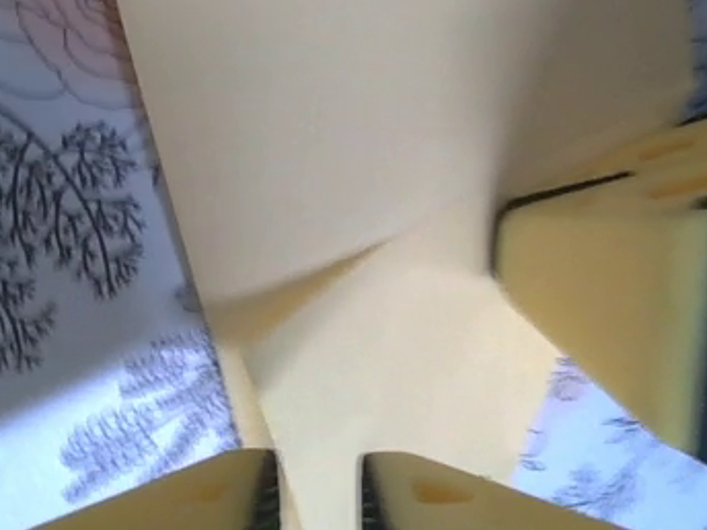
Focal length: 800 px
sensor-to-pixel 157,7 distance: 9.8 cm
distance camera to pixel 35,83: 9.4 cm
pixel 309,350 camera range: 12.5 cm
pixel 364,25 depth value: 11.3 cm
pixel 276,432 camera depth: 12.7 cm
shallower of pixel 309,496 and pixel 81,337: pixel 81,337
